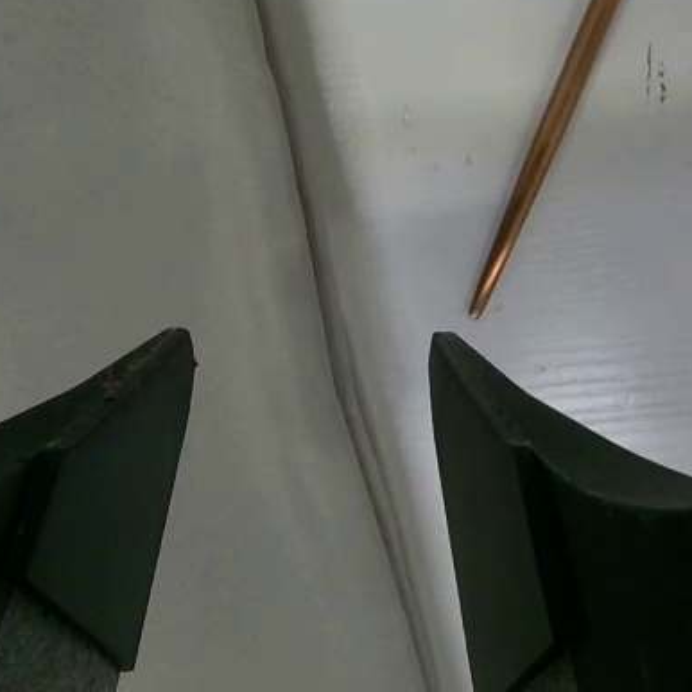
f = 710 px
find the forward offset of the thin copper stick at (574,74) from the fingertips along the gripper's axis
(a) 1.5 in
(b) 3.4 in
b

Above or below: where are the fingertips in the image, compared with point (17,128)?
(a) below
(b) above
a

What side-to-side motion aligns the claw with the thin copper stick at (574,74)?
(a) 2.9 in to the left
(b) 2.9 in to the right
b

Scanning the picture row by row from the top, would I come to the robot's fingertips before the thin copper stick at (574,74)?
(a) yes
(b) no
b

